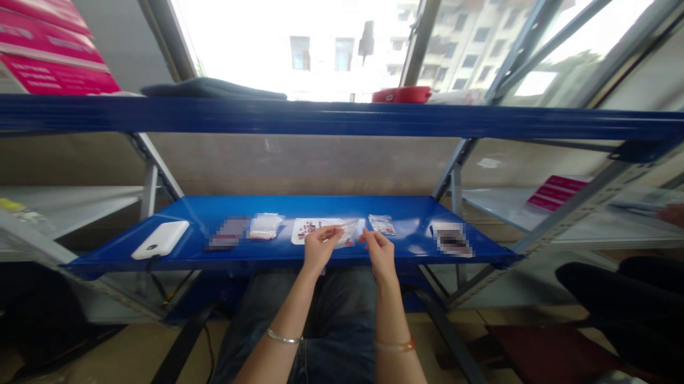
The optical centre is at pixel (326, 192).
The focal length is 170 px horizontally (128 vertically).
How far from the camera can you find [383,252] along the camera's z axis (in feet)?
1.07

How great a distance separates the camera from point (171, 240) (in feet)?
1.49

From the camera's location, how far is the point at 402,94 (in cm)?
24.1

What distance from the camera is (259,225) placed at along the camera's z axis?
50.9 centimetres

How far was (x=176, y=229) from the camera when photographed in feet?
1.62

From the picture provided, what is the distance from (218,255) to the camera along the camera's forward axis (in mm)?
474

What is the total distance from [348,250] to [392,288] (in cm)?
13.8

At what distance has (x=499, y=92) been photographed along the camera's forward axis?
20.20 inches

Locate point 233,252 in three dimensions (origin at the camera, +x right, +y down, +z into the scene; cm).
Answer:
(-25.9, 22.1, 47.4)

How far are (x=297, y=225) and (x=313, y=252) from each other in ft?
0.79

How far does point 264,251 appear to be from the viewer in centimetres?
47.3

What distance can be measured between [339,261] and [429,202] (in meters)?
0.55

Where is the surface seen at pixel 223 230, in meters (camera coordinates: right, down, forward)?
(-0.298, 0.144, 0.491)

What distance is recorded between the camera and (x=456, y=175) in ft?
2.26

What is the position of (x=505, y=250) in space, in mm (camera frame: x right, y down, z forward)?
(494, 212, 472)

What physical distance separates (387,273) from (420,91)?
1.260 ft
